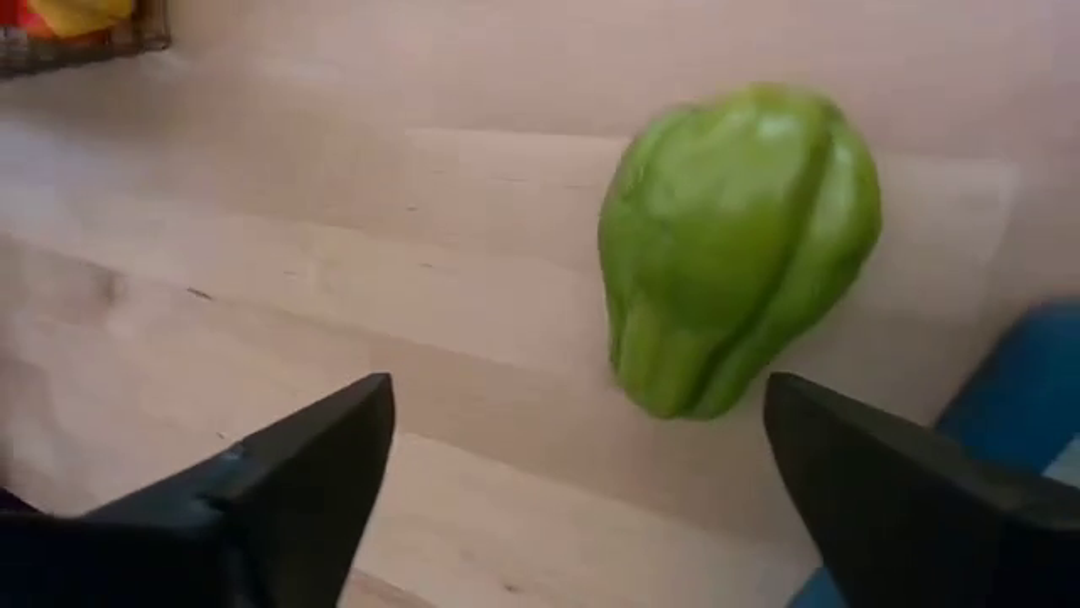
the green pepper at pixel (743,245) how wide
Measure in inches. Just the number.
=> 3.6
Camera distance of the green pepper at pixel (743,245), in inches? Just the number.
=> 5.4
